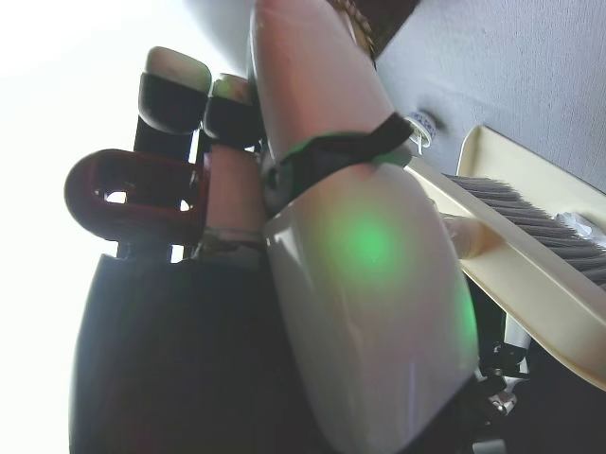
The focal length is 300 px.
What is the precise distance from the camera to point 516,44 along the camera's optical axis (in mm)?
154

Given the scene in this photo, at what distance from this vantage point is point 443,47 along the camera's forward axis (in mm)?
201

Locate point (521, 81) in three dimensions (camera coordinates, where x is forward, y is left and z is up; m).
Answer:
(0.171, -0.129, 0.096)

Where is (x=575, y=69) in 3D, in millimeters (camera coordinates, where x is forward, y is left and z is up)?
(139, -134, 86)

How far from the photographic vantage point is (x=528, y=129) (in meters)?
0.196

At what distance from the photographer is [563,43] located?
13.4cm

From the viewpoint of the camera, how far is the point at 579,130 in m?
0.163

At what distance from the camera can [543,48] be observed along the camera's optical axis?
0.471 feet

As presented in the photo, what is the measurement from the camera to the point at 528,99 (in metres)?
0.176

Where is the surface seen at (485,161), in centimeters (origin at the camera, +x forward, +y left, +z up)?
(25.6, -15.7, 7.2)

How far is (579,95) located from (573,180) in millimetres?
75

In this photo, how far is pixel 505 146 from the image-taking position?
0.228 m

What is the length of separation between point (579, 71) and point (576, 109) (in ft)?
0.081

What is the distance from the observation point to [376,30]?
17.1 centimetres
